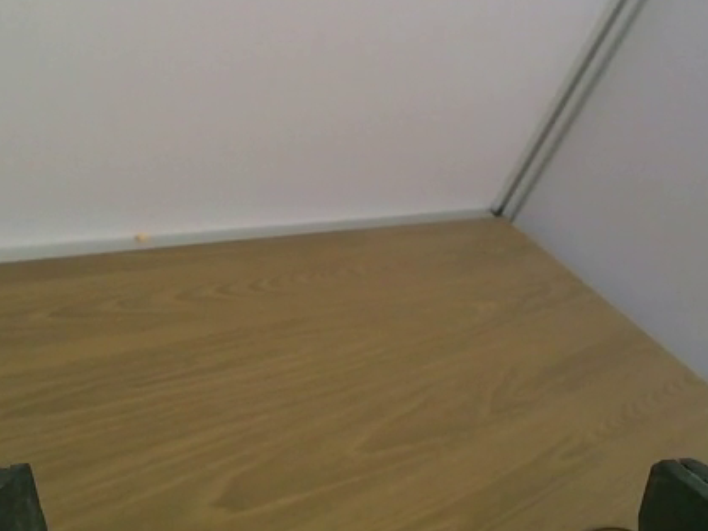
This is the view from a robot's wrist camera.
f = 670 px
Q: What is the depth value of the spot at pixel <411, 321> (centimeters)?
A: 58.9 cm
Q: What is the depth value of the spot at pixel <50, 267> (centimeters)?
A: 46.3 cm
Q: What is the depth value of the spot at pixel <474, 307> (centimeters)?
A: 65.1 cm
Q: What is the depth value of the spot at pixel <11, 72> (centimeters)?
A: 39.8 cm
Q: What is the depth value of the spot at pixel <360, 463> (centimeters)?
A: 42.9 cm
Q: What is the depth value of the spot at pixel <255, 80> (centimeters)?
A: 51.9 cm
